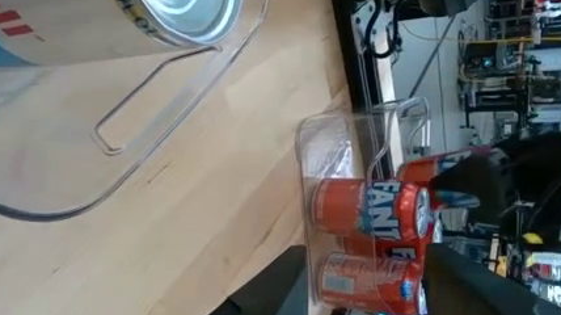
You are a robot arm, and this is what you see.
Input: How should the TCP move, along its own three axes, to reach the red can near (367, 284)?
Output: Right 4.2 centimetres, down 20.2 centimetres, forward 31.7 centimetres.
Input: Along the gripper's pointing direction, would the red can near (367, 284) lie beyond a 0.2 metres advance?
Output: Yes.
